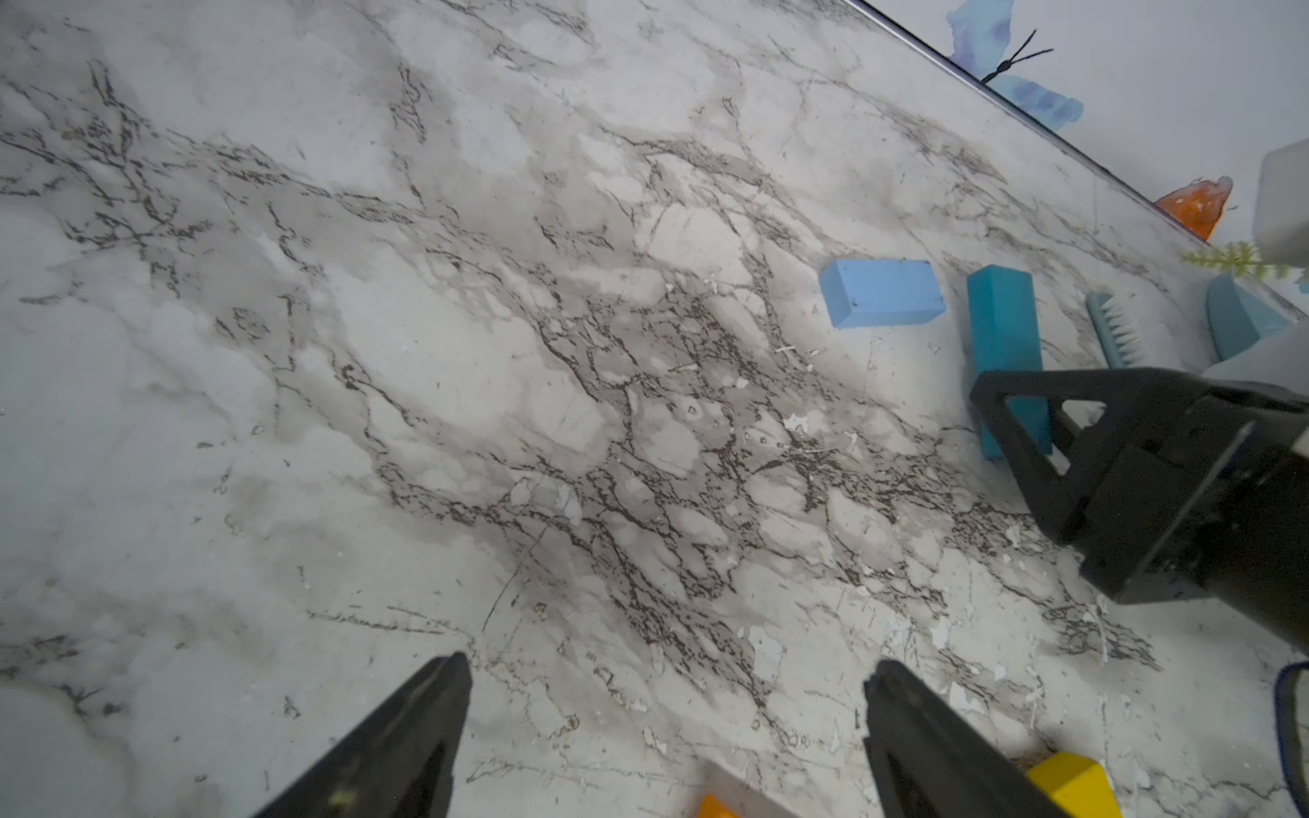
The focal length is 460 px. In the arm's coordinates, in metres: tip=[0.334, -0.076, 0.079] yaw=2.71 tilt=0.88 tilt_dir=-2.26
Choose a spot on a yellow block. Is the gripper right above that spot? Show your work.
Yellow block: at (1070, 776)
Going straight down, the gripper lands at: (602, 650)
Error right in the picture ≈ 0.176 m
Error up in the picture ≈ -0.043 m
Picture right, in the arm's axes = (cos(yaw), sin(yaw)) = (cos(2.71), sin(2.71)) = (-0.908, 0.418)
Picture up, in the arm's axes = (-sin(yaw), cos(yaw)) = (-0.418, -0.908)
Move = error right · picture right + error up · picture up = 0.176 · (-0.908, 0.418) + (-0.043) · (-0.418, -0.908) = (-0.142, 0.113) m
New position = tip + move = (0.334, -0.076) + (-0.142, 0.113) = (0.192, 0.037) m
Length of the move = √((-0.142)² + 0.113²) = 0.181 m
Lined up (within 0.02 m)? 0.181 ≥ 0.02, so no
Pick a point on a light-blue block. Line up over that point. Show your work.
Light-blue block: at (875, 294)
Going straight down, the gripper lands at: (602, 650)
Error right in the picture ≈ 0.125 m
Error up in the picture ≈ 0.145 m
Picture right, in the arm's axes = (cos(yaw), sin(yaw)) = (cos(2.71), sin(2.71)) = (-0.908, 0.418)
Picture up, in the arm's axes = (-sin(yaw), cos(yaw)) = (-0.418, -0.908)
Move = error right · picture right + error up · picture up = 0.125 · (-0.908, 0.418) + 0.145 · (-0.418, -0.908) = (-0.174, -0.079) m
New position = tip + move = (0.334, -0.076) + (-0.174, -0.079) = (0.160, -0.155) m
Length of the move = √((-0.174)² + (-0.079)²) = 0.191 m
Lined up already (within 0.02 m)? 0.191 ≥ 0.02, so no
